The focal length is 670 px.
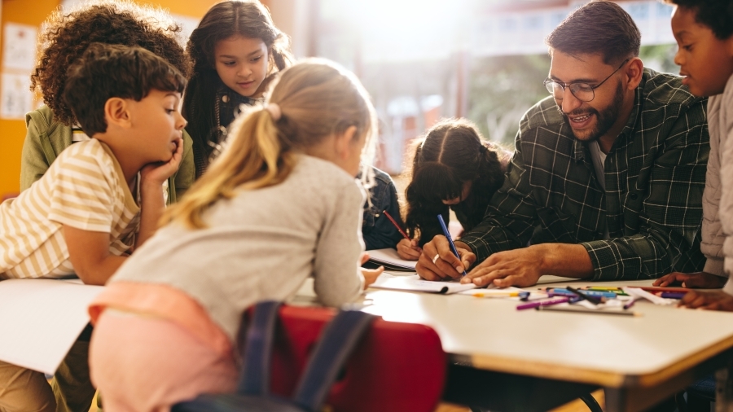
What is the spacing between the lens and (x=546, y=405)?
1.11m

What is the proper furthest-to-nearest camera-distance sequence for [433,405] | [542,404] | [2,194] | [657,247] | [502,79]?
[502,79]
[2,194]
[657,247]
[542,404]
[433,405]

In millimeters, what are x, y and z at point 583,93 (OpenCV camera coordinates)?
(643, -334, 1981)

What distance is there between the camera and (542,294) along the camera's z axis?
1.41 metres

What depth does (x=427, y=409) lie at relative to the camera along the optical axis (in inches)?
35.2

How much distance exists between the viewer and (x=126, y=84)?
1.53 metres

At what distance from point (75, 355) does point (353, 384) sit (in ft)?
3.76

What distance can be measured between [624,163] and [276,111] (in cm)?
115

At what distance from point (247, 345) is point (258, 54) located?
1.46 m

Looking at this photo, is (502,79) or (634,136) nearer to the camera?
(634,136)

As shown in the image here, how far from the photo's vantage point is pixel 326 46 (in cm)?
534

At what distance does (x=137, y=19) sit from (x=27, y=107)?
2463 mm

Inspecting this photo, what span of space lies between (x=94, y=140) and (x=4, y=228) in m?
0.30

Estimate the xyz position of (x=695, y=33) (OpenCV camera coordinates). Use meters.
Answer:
(0.73, -0.38, 1.49)

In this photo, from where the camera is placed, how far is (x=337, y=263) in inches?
48.3

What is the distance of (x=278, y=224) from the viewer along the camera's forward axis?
44.3 inches

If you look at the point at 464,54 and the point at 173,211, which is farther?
the point at 464,54

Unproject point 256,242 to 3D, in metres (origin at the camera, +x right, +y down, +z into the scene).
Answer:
(-0.18, 0.06, 1.09)

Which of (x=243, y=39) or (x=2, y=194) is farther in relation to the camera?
(x=2, y=194)

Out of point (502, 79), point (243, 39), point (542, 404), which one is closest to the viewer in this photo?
point (542, 404)

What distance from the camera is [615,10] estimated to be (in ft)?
6.53

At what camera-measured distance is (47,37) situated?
179cm

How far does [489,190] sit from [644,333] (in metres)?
1.18
